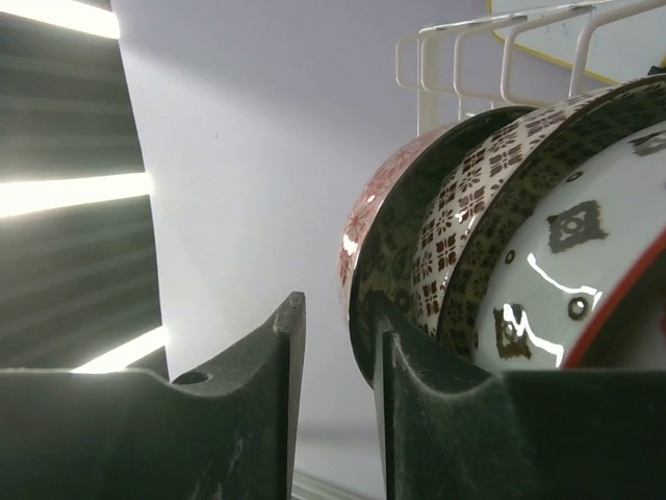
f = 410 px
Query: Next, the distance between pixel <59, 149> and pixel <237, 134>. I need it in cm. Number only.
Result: 134.6
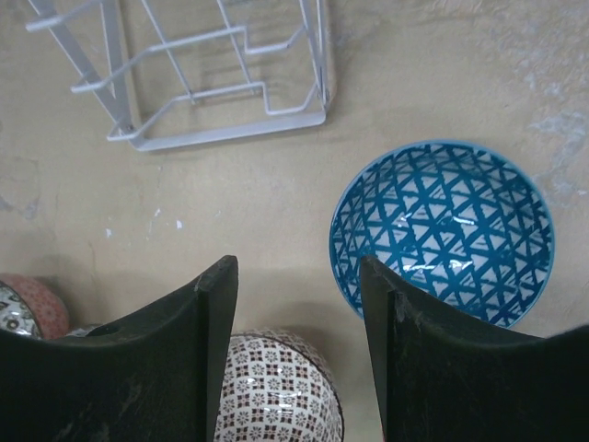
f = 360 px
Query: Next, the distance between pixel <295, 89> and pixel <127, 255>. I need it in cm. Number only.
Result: 20.0
